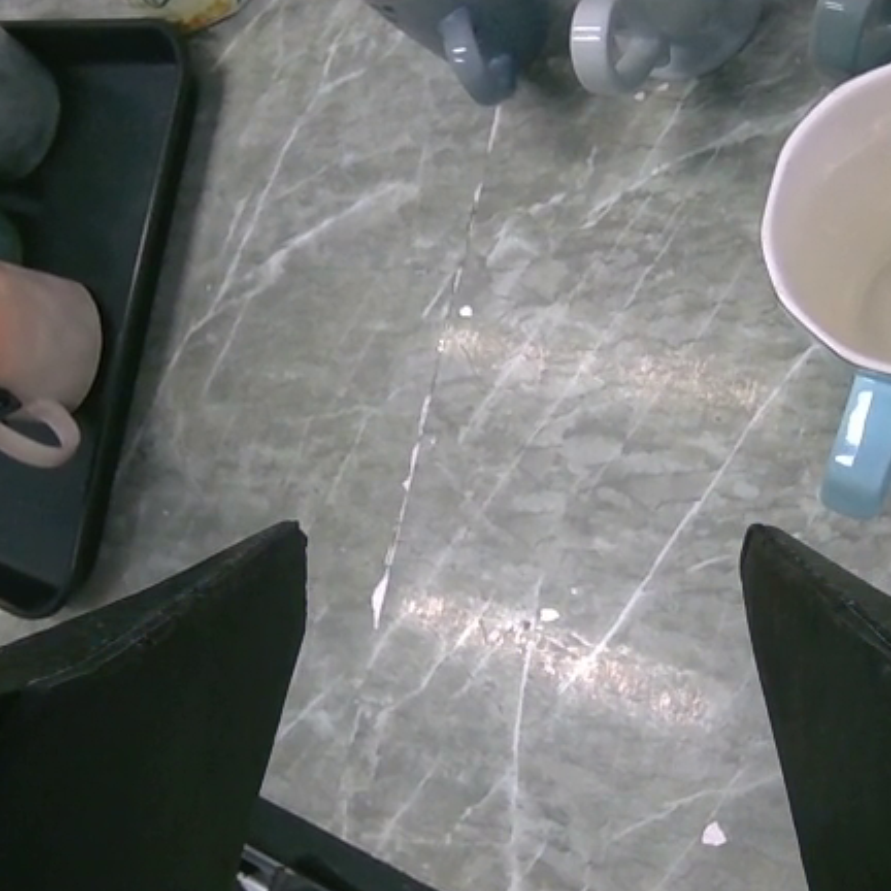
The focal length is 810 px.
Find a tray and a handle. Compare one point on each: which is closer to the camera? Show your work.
Tray: at (3, 529), depth ≈ 49.6 cm
Handle: at (873, 427), depth ≈ 20.7 cm
Comparison: 20.7 < 49.6
Answer: handle
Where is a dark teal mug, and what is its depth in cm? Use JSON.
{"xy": [887, 5], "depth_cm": 22.9}
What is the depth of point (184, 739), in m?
0.10
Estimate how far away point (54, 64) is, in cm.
51.3
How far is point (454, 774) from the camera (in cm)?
35.9
